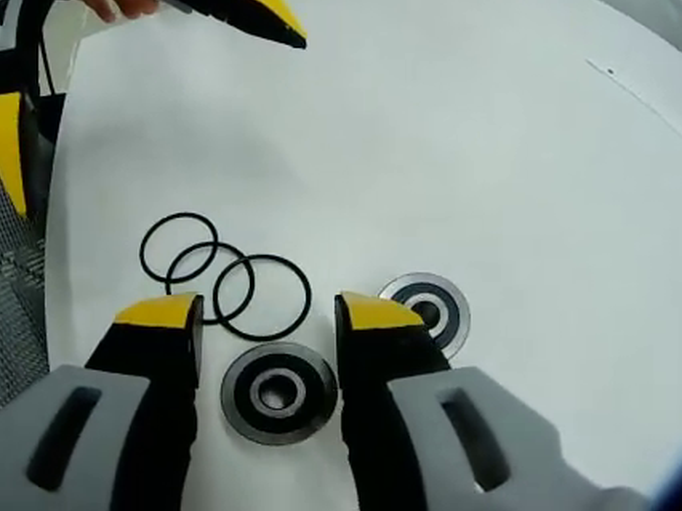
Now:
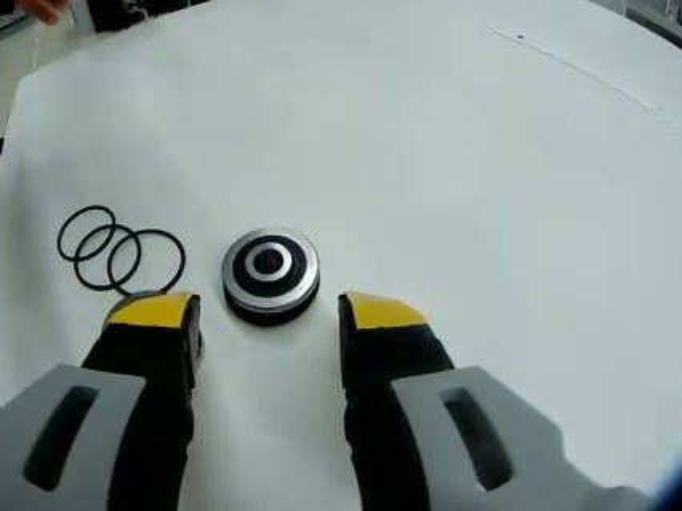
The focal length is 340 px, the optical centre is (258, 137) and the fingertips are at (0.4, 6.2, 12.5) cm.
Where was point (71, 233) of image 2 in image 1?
[159, 243]
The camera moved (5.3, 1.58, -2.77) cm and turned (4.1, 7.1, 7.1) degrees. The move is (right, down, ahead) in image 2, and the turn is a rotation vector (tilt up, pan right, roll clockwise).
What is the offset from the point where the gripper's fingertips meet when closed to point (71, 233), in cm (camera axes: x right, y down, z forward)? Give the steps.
In image 1: (159, 243)
Lens distortion: too large to triangulate
Depth ~ 18.6 cm
Right of the camera ~ -11.9 cm
Down from the camera ~ 6.1 cm
From the fingertips = (right, down, depth) - fingertips = (-11.9, 6.1, 18.6) - (0.4, 6.2, 12.5) = (-12.3, -0.1, 6.1) cm
Between the fingers? no
